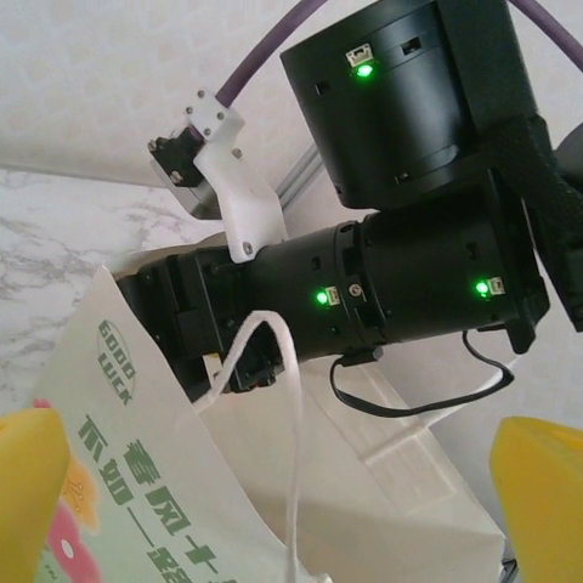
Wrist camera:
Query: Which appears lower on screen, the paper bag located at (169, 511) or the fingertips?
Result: the paper bag located at (169, 511)
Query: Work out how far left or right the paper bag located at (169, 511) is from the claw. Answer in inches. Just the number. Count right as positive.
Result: -1.9
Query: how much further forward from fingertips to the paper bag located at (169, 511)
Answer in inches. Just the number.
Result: 2.4
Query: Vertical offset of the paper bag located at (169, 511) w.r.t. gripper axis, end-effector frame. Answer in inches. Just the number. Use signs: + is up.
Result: -4.3
